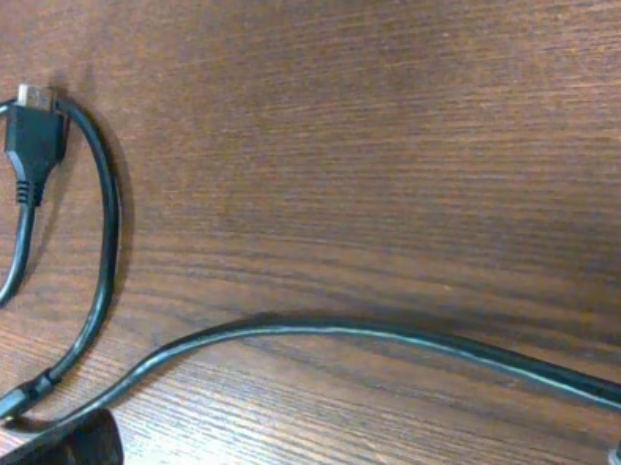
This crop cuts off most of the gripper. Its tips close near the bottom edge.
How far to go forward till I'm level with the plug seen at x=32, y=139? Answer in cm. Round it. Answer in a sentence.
Only counting the approach direction, the plug seen at x=32, y=139 is forward of the fingertip plane by 15 cm.
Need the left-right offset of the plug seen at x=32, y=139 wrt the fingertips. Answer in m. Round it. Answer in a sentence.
Compared with the fingertips, the plug seen at x=32, y=139 sits off to the side by 0.15 m to the left.
